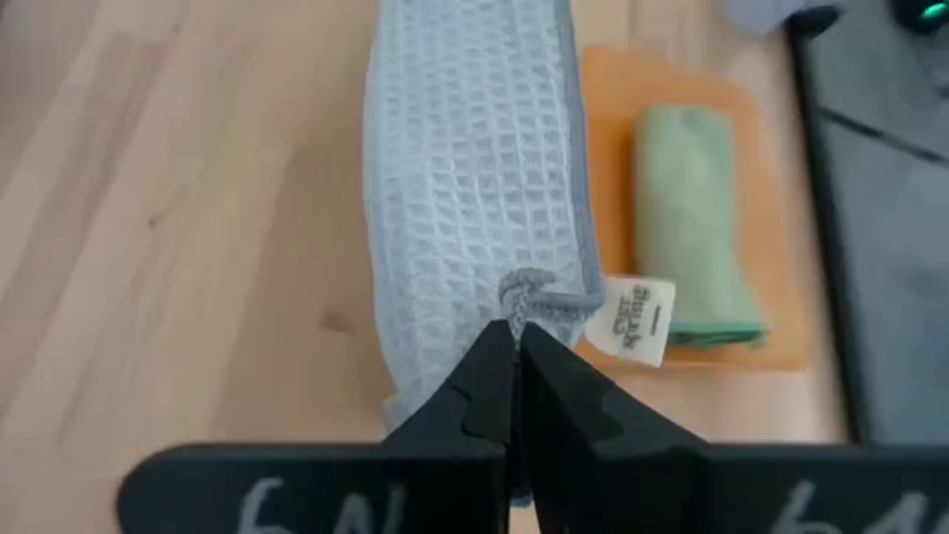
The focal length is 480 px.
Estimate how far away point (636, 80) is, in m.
0.449
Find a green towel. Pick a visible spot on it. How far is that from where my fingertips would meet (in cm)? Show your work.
Where the fingertips would meet: at (520, 350), depth ≈ 10.9 cm
Green towel: at (684, 132), depth ≈ 42.5 cm
Ahead = object depth − fingertip depth = 42.5 − 10.9 = 31.6 cm
Right of the fingertips ≈ 17.6 cm
Down from the fingertips ≈ -14.0 cm
Distance = √(ahead² + right² + down²) = √(31.6² + 17.6² + (-14.0)²) = 38.8 cm
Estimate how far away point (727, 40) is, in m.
0.567
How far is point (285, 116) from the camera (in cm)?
34.5
